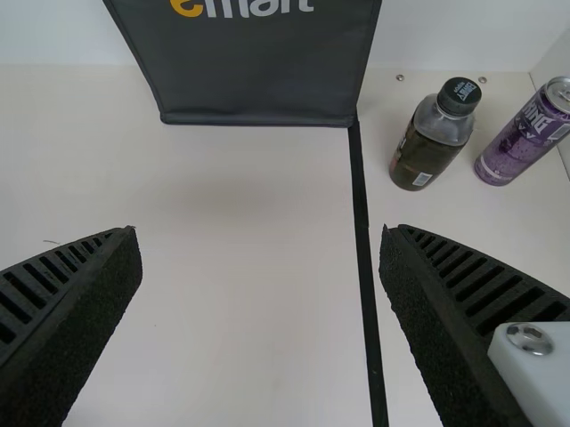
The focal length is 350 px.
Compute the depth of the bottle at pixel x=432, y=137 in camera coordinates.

roughly 0.390 m

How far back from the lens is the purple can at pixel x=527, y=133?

roughly 0.407 m

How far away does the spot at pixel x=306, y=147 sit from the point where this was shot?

roughly 0.527 m

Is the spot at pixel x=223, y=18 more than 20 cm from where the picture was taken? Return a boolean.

true

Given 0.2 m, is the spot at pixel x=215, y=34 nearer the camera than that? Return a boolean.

false

